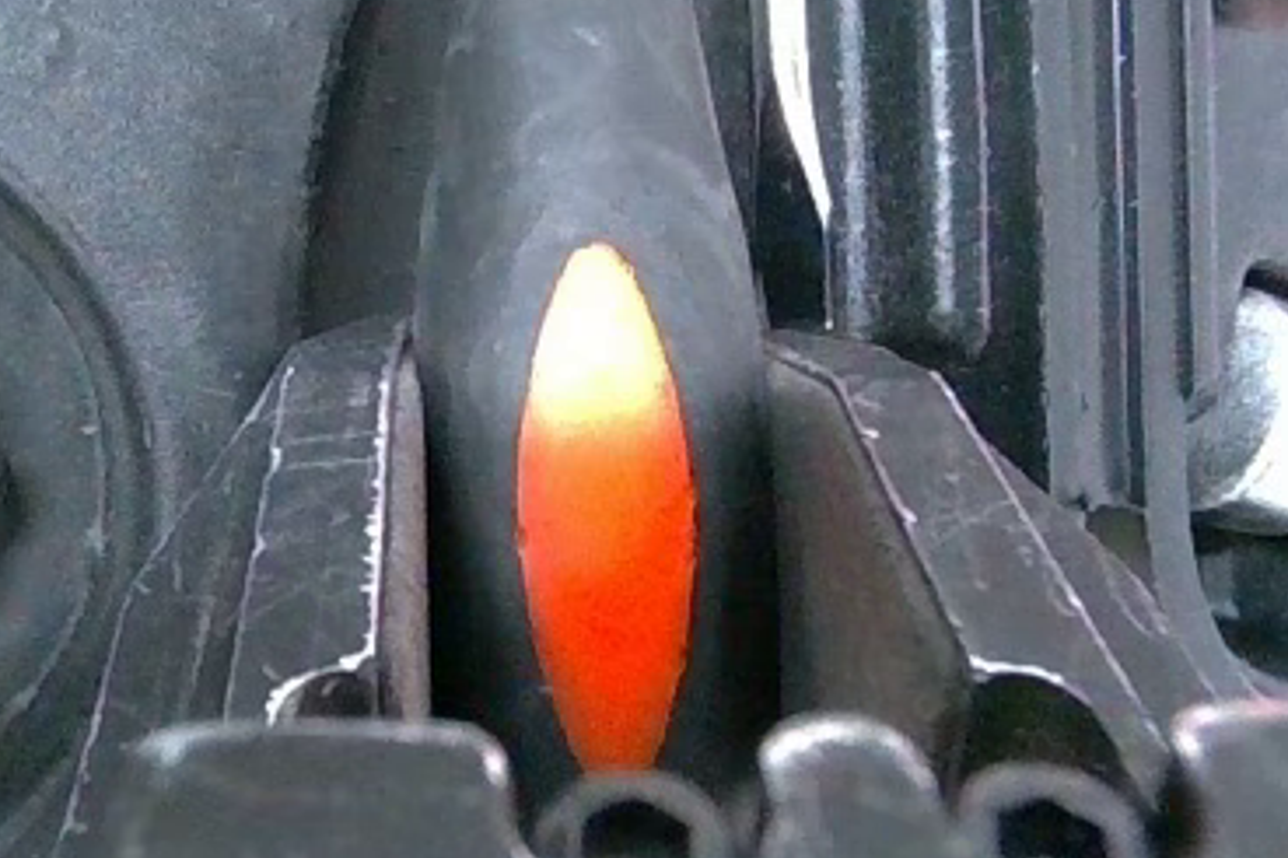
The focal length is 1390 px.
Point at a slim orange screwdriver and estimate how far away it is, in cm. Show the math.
Position in the image: (586, 337)
Edges: (439, 153), (719, 144)
Span in pixels = √((719 - 439)² + (153 - 144)²) = 280 px
True span ≈ 1.7 cm
Distance = focal length × true span / span in pixels = 1390 × 1.7 / 280 = 8.4 cm
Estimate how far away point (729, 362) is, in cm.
8.2
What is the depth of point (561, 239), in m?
0.080
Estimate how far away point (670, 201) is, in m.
0.081
